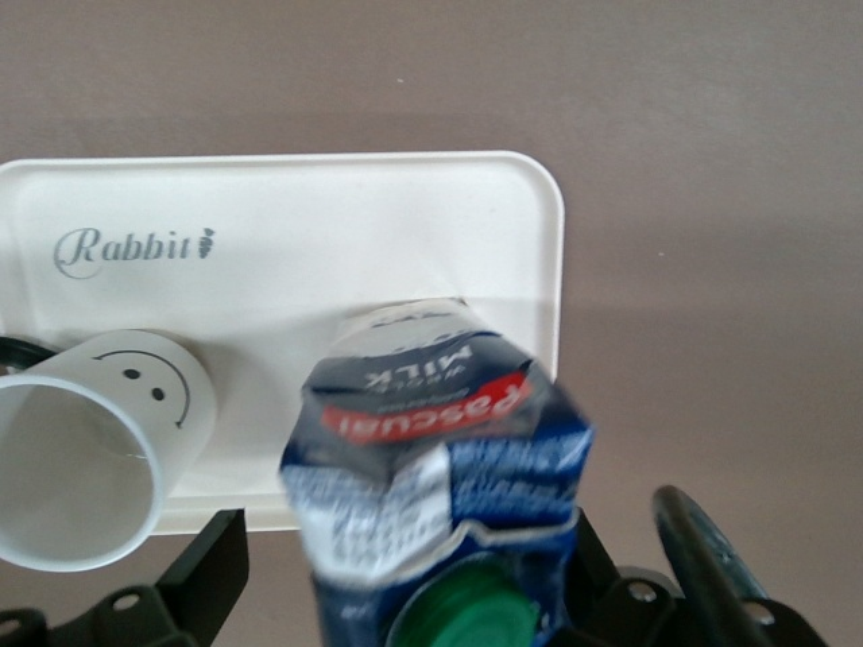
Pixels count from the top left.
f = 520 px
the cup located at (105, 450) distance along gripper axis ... 12.2 cm
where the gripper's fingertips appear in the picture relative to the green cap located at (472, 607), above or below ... above
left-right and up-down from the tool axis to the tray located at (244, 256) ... left: 9.1 cm and up: 8.3 cm
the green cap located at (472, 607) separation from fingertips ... 6.4 cm
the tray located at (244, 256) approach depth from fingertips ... 13.1 cm
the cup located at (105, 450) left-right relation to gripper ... left
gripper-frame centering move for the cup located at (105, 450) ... left: 17.0 cm and down: 2.4 cm
